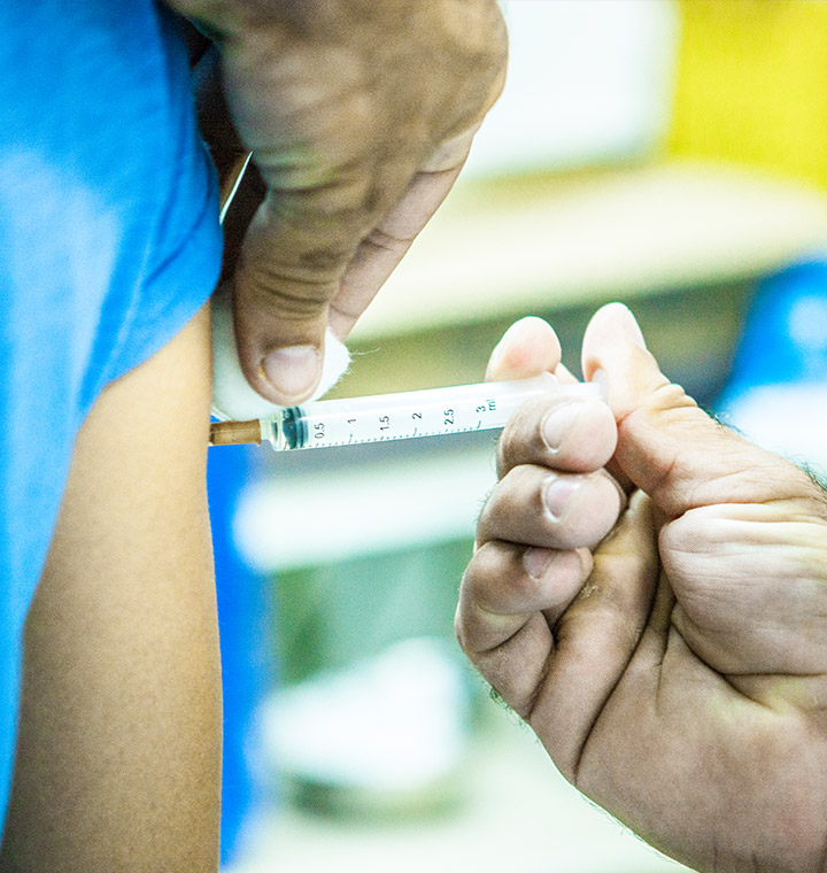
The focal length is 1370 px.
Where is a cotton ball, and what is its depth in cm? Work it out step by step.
Position in the image: (236, 380)
Edges: (213, 369), (345, 372)
Span in pixels = sqrt((345 - 213)^2 + (372 - 369)^2) = 132 px
Physical span: about 3.9 cm
Distance from the camera = focal length * physical span / span in pixels = 1370 * 3.9 / 132 = 40.5 cm
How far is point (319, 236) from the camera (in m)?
0.37
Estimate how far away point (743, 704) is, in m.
0.43
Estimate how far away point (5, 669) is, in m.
0.32
